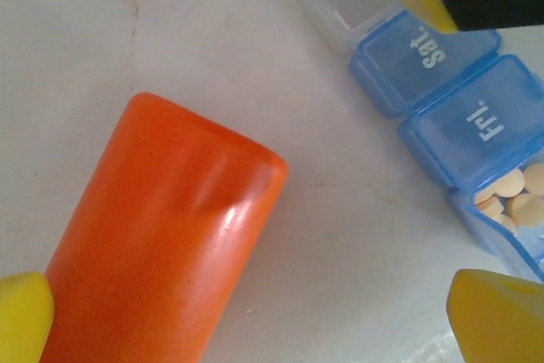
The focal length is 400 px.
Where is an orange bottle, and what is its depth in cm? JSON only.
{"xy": [164, 229], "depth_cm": 9.4}
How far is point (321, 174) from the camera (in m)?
0.142
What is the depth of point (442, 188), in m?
0.138
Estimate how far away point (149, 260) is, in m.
0.094
